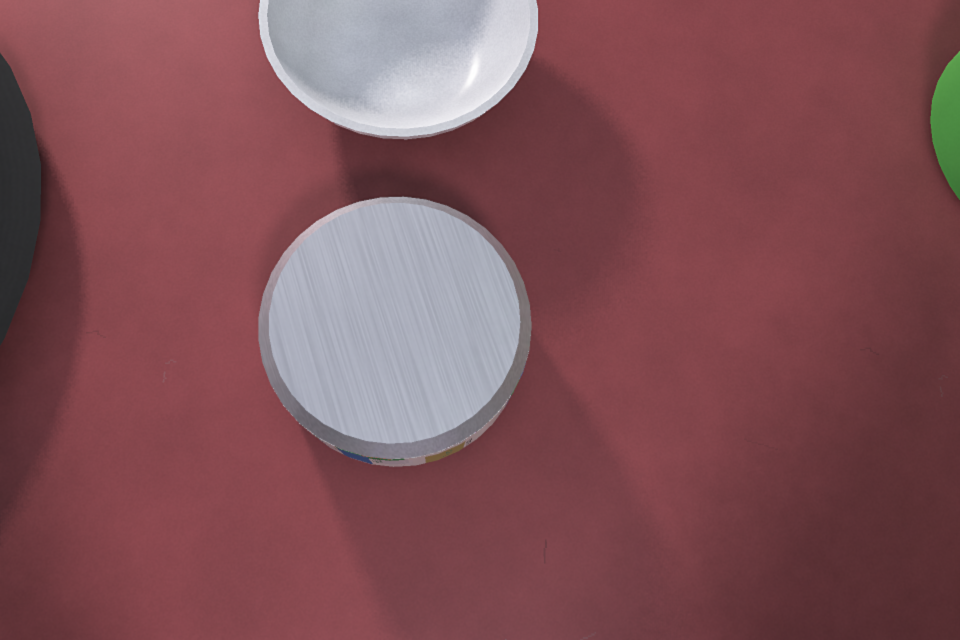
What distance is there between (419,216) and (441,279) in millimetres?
22

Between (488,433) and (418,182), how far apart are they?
9.7cm

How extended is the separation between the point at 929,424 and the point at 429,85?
22.1 cm

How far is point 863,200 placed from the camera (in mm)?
292

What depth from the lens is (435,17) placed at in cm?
29.9

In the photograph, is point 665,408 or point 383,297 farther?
point 665,408

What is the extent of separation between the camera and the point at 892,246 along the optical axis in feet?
0.94

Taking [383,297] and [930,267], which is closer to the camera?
[383,297]

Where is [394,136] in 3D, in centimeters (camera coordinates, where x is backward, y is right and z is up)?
(-25.6, -2.9, 6.2)

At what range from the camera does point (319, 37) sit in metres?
0.29

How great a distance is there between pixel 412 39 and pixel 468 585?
0.20 metres

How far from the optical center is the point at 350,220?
0.24m

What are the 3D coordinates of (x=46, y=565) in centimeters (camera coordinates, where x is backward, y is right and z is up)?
(-23.9, -13.8, -7.8)

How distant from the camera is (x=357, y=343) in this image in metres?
0.23

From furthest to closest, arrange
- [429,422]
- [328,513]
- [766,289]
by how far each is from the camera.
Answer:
[766,289] → [328,513] → [429,422]

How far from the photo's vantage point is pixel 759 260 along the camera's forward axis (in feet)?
0.93

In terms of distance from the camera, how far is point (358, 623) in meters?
0.24
